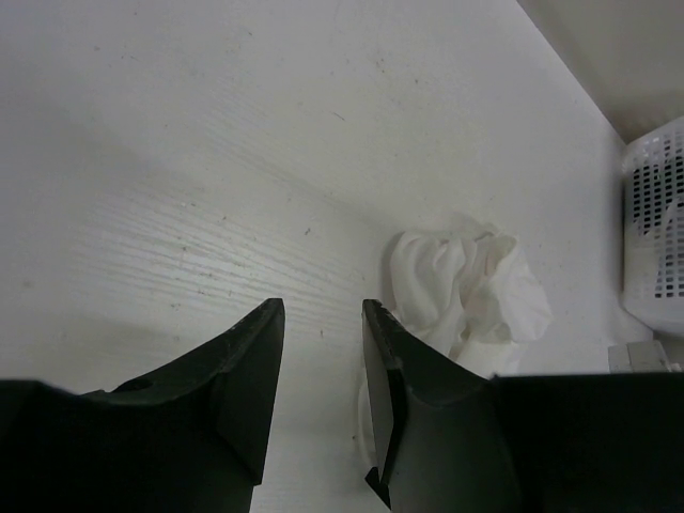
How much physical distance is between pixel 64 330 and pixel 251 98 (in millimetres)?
158

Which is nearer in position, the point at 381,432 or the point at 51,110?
the point at 381,432

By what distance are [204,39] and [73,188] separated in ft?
0.36

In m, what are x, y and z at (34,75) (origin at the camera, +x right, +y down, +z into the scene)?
(-0.130, -0.081, 0.179)

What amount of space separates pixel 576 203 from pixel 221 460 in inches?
22.42

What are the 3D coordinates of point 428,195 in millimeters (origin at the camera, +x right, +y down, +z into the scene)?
(77, -55, 340)

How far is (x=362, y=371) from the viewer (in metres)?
0.28

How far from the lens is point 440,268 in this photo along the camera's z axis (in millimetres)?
306

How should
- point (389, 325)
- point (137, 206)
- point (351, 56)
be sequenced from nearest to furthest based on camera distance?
point (389, 325)
point (137, 206)
point (351, 56)

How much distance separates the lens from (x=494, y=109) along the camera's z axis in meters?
0.42

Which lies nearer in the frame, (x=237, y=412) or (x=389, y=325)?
(x=237, y=412)

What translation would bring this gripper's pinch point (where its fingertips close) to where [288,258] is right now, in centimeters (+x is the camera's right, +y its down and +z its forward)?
(-2.3, -1.9, 10.2)

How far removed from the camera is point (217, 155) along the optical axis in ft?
0.75

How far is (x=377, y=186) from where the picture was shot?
0.998 ft

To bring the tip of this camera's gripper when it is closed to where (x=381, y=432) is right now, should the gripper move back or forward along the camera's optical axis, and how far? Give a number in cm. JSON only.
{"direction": "back", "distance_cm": 5.2}

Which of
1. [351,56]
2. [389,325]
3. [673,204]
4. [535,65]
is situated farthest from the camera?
[673,204]

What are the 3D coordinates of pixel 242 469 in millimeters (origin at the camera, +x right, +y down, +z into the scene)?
(-20, 46, 91)

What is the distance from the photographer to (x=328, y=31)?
286 millimetres

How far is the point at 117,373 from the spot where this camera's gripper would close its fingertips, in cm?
10.8

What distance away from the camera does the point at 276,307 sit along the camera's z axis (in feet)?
0.47

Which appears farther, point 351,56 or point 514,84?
point 514,84

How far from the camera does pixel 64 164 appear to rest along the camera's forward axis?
0.18m

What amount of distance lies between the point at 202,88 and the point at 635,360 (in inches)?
10.34

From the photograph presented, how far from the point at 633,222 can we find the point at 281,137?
0.59m

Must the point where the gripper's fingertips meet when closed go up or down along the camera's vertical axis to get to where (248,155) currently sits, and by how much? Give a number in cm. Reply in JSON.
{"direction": "up", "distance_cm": 7.8}

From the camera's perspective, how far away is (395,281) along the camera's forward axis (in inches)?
11.86

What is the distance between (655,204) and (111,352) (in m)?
0.70
